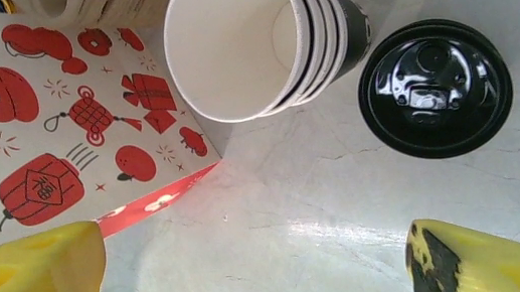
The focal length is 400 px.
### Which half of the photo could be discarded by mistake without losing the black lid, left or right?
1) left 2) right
1) left

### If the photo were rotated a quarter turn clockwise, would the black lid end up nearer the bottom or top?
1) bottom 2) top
1) bottom

